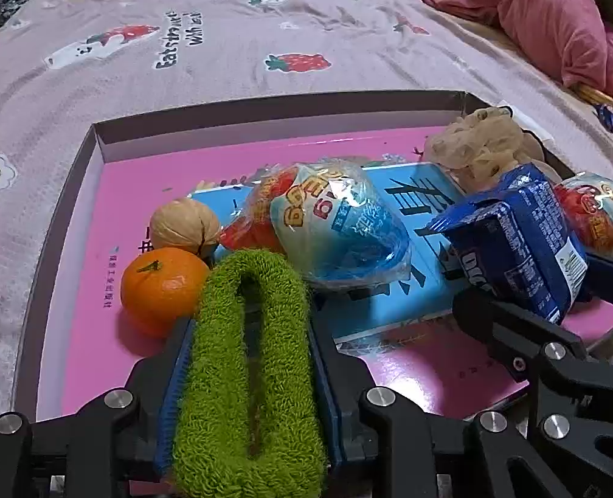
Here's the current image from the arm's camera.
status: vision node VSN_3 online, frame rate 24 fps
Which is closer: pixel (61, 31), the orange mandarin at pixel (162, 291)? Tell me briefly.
the orange mandarin at pixel (162, 291)
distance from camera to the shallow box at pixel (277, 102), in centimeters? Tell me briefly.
It's about 25.0 centimetres away.
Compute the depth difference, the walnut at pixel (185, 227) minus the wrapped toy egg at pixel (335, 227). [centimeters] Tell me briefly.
Estimated 2.3 centimetres.
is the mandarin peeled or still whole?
Whole, unpeeled
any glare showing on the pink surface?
Yes, there's a bright glare spot on the pink surface near the gripper.
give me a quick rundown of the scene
A shallow box with a pink and blue printed bottom sits on a strawberry-print cloth. It holds a walnut, a mandarin, a tan scrunchie, a blue foil packet and colorful plastic-wrapped items. A black gripper with a fuzzy green loop at its jaws reaches in from the bottom.
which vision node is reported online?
VSN_3
